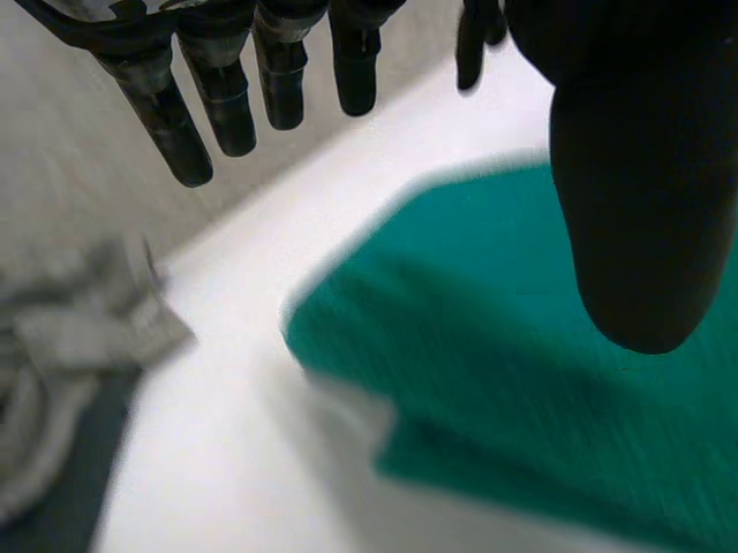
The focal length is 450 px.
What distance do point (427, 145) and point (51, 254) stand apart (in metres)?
0.485

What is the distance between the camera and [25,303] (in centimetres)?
46.7

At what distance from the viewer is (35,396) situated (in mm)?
358

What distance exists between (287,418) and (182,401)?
4.14 inches

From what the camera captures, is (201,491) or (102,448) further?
(102,448)

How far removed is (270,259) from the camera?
44.2 centimetres

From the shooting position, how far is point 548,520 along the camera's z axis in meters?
0.164

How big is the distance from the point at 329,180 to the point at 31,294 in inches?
13.57

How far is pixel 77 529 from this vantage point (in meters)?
0.247

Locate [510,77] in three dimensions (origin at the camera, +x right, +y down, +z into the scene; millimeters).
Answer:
(167, -242, 538)

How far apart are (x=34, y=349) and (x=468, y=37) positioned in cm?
41.9

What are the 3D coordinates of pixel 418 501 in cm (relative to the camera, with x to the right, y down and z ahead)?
(2.0, 9.1, 18.6)

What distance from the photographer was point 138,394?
1.138ft

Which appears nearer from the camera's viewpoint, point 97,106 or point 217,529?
point 217,529

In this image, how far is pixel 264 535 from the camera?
0.202 meters

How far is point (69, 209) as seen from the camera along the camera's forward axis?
566 millimetres
